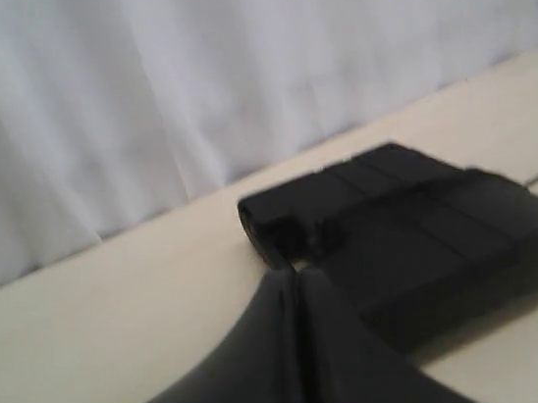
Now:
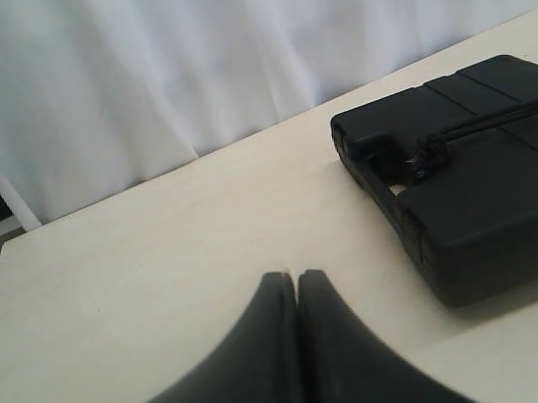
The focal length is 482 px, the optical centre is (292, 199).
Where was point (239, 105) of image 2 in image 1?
[146, 188]
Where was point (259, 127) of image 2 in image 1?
[167, 208]
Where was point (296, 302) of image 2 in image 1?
on the gripper
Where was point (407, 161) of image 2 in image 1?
[307, 240]
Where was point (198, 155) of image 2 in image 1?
[102, 238]
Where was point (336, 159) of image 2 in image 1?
[244, 238]
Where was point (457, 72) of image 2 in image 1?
[353, 157]
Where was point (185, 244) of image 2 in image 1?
[83, 337]
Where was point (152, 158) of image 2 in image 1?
[51, 244]
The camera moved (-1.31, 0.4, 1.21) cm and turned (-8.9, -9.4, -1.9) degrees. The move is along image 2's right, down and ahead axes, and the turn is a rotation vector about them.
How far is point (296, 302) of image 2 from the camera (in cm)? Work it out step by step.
Same point in image 1: it moves with the camera, so can't triangulate
Depth ≈ 10.1 cm
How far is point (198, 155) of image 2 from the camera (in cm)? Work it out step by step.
Same point in image 1: (102, 238)
Lens distortion: small
With the camera's turn undone = (102, 238) rotated by (8.9, 9.4, 1.9) degrees = (189, 158)
Shift in x = 189 − 198 = -9 px, too small to triangulate
Depth ≈ 67.1 cm
